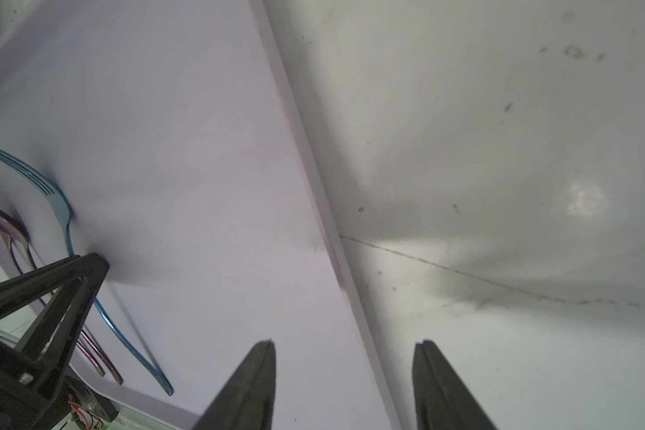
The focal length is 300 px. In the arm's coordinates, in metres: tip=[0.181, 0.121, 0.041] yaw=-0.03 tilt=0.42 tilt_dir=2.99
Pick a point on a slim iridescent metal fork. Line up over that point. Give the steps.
Slim iridescent metal fork: pixel (43, 183)
Where the gripper would land: (380, 295)
Gap right in the image ~ -0.226 m
Gap up in the image ~ 0.008 m
Image right, in the arm's axes = (cos(yaw), sin(yaw)) = (cos(-0.03), sin(-0.03)) = (1.000, -0.030)
Image up, in the arm's axes = (-sin(yaw), cos(yaw)) = (0.030, 1.000)
Move = gap right * image right + gap up * image up = -0.226 * (1.000, -0.030) + 0.008 * (0.030, 1.000) = (-0.226, 0.015) m
Target = tip + move = (0.181, 0.121) + (-0.226, 0.015) = (-0.045, 0.136) m
Length of the move = sqrt((-0.226)**2 + 0.015**2) = 0.226 m
Lined up already (within 0.02 m)? 0.226 >= 0.02, so no
